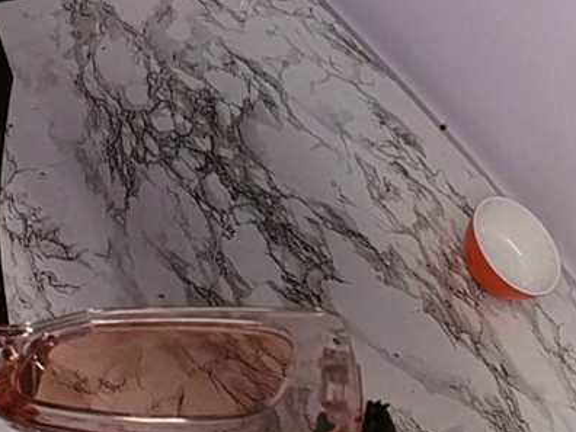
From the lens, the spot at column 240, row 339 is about 0.095 metres away.
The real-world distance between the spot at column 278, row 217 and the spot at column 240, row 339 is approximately 0.362 metres.
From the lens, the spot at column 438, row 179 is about 0.570 metres away.
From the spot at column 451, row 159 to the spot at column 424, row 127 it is 0.056 metres.
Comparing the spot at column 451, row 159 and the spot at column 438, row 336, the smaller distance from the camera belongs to the spot at column 438, row 336.
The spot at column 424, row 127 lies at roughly 0.619 metres from the camera.
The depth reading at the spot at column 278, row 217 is 0.455 metres.
